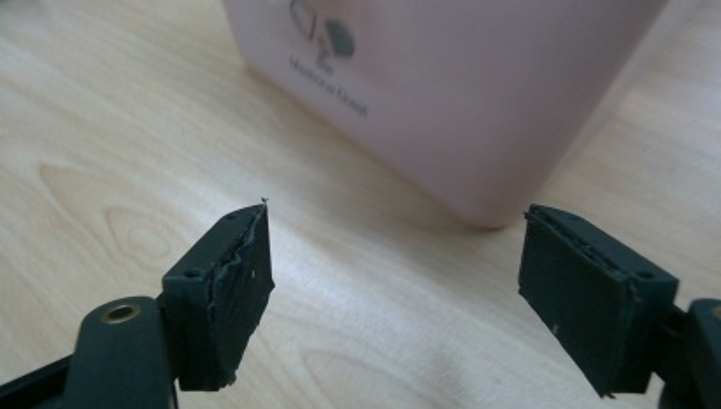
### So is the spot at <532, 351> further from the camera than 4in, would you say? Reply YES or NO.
YES

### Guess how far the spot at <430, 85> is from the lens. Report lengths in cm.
around 13.7cm

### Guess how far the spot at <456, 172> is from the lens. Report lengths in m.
around 0.160m

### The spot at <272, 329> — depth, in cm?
around 15.7cm

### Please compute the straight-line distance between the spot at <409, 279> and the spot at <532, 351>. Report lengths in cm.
around 5.5cm

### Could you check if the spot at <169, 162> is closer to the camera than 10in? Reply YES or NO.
YES

